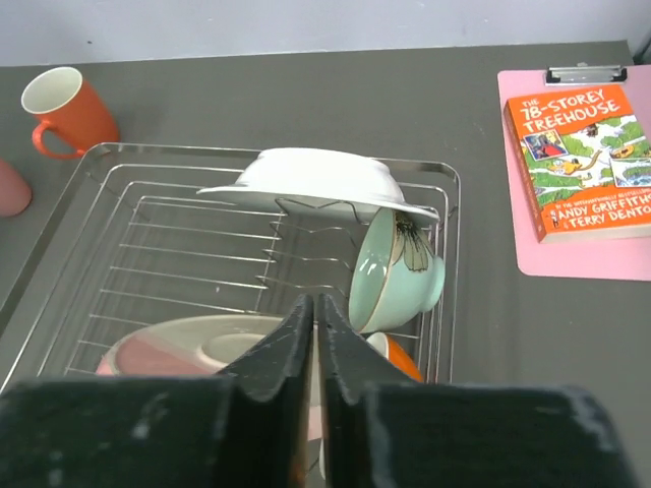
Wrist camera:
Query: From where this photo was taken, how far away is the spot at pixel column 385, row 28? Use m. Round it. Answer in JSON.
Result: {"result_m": 0.58}
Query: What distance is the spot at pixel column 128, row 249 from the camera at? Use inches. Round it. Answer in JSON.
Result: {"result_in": 20}
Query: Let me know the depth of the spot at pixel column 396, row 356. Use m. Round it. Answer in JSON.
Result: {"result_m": 0.29}
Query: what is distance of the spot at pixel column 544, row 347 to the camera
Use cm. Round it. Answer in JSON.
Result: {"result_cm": 39}
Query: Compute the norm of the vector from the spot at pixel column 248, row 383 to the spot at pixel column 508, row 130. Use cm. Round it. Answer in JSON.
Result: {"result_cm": 53}
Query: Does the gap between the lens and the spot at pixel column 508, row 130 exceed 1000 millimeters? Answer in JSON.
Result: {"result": false}
